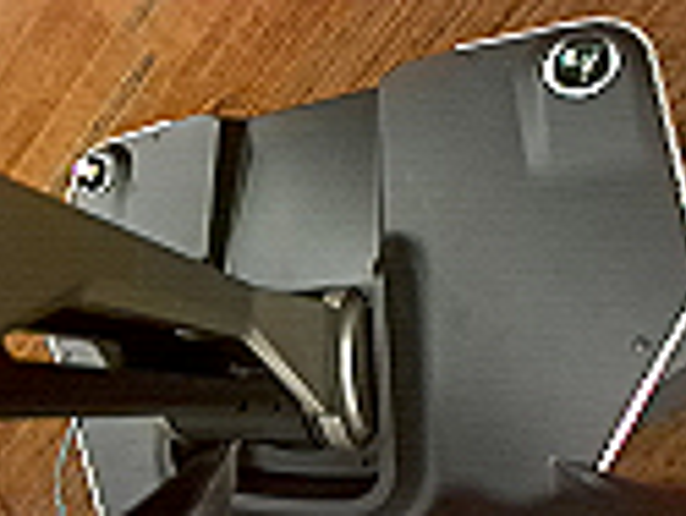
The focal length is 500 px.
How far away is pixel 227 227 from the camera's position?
54.1 centimetres

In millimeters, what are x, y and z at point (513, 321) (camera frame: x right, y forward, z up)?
(132, 392, -49)

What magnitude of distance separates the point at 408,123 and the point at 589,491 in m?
0.414

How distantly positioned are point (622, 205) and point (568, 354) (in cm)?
12.4

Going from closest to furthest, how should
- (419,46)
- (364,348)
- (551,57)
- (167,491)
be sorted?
(167,491) < (364,348) < (551,57) < (419,46)

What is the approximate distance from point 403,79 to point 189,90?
50.0 centimetres

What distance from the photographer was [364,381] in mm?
362

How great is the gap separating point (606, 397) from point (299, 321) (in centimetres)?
22.5

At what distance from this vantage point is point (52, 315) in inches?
9.75

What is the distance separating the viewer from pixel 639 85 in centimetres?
41.3

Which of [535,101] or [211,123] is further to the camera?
[211,123]

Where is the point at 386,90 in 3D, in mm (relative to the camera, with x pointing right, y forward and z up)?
(43, 489, 165)

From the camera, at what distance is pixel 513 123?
0.439 meters

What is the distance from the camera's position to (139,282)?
0.203 meters

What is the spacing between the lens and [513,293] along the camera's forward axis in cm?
39.9

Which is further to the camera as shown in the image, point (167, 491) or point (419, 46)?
point (419, 46)

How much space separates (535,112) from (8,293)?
414 mm

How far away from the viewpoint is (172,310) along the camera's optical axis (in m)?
0.223

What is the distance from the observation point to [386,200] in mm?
453

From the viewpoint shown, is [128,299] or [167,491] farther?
[128,299]

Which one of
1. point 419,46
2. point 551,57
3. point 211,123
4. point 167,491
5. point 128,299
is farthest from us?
point 419,46

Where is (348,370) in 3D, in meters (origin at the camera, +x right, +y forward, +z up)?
(0.004, 0.346, -0.079)

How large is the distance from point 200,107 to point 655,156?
70.5 cm
